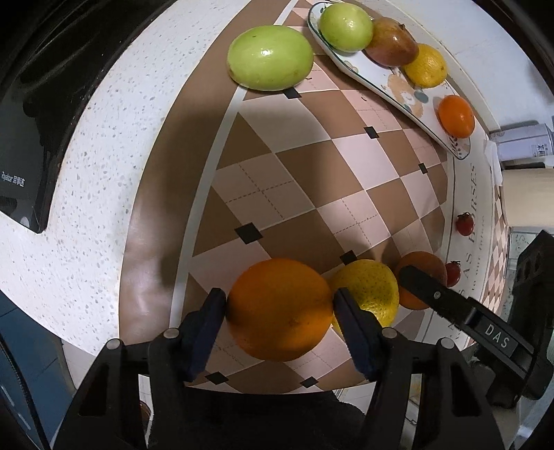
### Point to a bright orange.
x=279, y=308

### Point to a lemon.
x=366, y=294

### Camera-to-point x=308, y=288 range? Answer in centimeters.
11 cm.

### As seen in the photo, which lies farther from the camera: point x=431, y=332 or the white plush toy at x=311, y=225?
I can't find the white plush toy in this picture.

